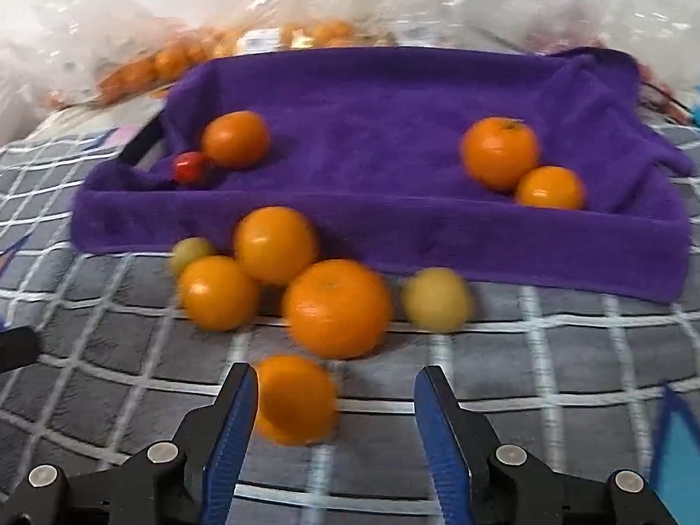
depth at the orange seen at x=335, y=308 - 150 mm.
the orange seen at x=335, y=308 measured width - 42 mm.
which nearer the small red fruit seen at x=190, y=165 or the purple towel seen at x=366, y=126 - The small red fruit.
